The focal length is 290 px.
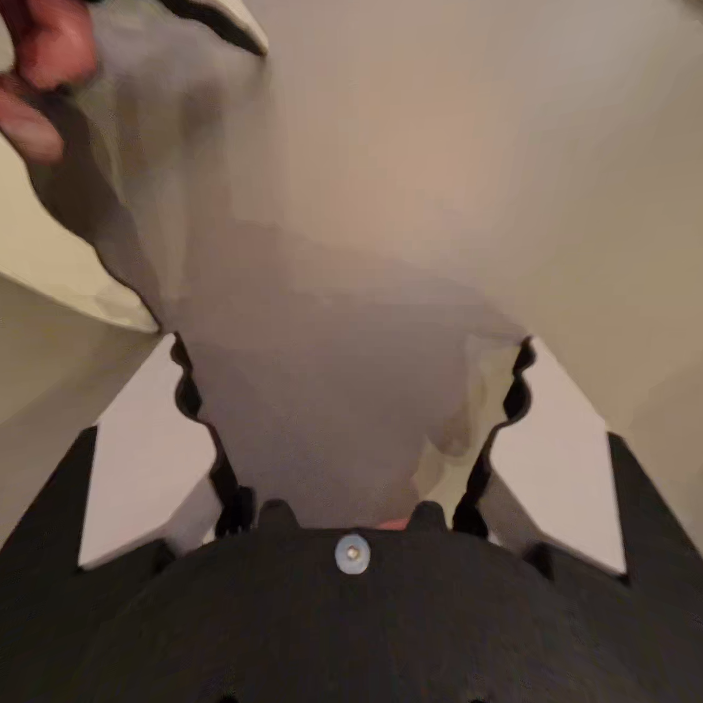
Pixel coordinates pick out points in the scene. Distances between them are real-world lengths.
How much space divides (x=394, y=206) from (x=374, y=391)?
0.304 feet

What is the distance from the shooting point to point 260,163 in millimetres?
151

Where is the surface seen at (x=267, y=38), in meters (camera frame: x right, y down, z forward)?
(-0.043, -0.158, 0.149)

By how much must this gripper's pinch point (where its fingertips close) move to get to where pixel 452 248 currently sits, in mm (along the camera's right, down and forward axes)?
(49, -36, -7)

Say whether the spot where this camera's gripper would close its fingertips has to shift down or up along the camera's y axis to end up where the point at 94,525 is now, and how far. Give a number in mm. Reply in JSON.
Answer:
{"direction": "down", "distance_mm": 48}

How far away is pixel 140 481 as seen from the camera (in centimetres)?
6.4

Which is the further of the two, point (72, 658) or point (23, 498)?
point (23, 498)

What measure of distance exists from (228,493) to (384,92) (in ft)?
0.630

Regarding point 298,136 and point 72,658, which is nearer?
point 72,658

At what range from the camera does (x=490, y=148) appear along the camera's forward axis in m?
0.149

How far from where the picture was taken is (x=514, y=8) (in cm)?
15.4

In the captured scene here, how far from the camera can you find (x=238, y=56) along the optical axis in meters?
0.155

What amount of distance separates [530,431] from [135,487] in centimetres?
9.5

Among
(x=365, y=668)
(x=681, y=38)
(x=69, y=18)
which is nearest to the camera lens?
(x=365, y=668)

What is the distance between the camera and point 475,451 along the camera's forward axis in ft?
0.450

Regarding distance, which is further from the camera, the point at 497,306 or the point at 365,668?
the point at 497,306

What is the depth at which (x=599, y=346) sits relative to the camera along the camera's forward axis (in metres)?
0.140

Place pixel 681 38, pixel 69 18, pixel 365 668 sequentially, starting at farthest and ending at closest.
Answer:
1. pixel 681 38
2. pixel 69 18
3. pixel 365 668

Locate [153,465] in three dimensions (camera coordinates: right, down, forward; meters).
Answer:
(-0.045, 0.026, 0.068)

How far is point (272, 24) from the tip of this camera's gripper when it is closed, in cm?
16.4

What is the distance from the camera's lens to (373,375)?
0.464 ft

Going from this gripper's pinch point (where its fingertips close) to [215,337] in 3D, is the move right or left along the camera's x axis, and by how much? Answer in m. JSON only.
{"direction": "left", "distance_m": 0.067}

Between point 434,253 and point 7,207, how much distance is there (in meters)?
0.157

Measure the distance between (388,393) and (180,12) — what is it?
0.186 m

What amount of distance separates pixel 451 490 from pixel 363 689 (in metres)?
0.111

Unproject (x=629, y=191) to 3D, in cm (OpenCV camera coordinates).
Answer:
(13.7, -7.9, 14.5)

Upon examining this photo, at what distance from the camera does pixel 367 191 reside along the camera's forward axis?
0.148m
